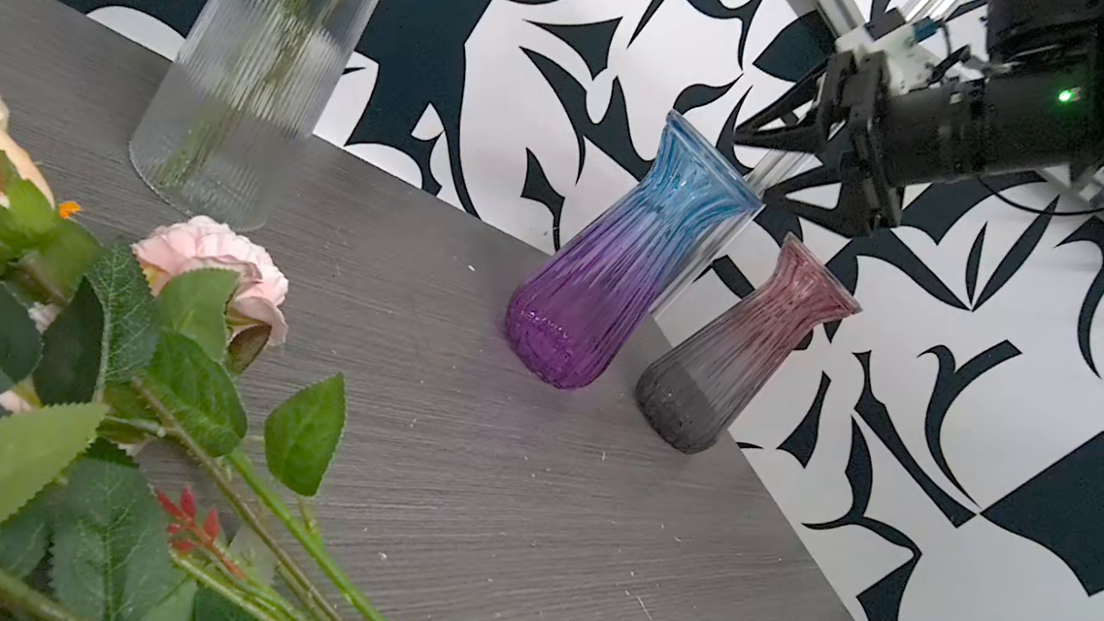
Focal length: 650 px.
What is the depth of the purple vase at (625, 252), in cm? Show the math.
Real size ~ 21.9 cm
Opposite edges: (522, 360), (720, 155)
Size in the image = sqrt((720 - 522)**2 + (360 - 155)**2) = 285 px
Depth = focal length * real size / size in the image = 650 * 21.9 / 285 = 49.9 cm
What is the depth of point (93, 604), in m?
0.190
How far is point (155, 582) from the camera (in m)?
0.200
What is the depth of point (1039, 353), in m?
0.693
